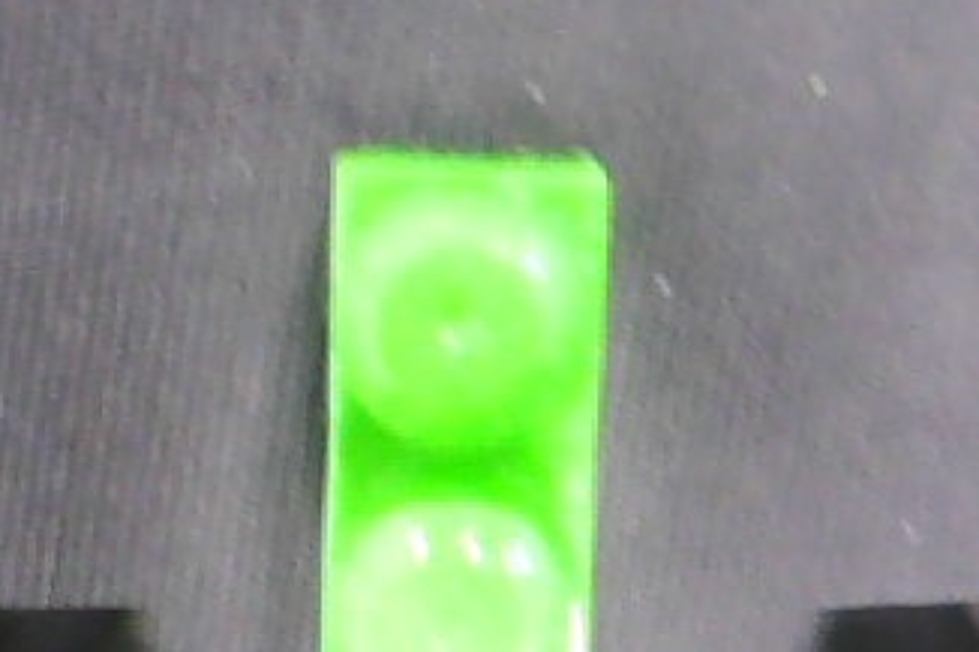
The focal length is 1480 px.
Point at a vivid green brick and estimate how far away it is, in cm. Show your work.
Position in the image: (472, 256)
Opposite edges: (329, 449), (596, 456)
Size in the image = √((596 − 329)² + (456 − 449)²) = 267 px
Actual size ≈ 2.9 cm
Depth = focal length × actual size / size in the image = 1480 × 2.9 / 267 = 16.1 cm
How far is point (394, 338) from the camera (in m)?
0.15
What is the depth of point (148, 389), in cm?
18.8
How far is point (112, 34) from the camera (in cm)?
18.5
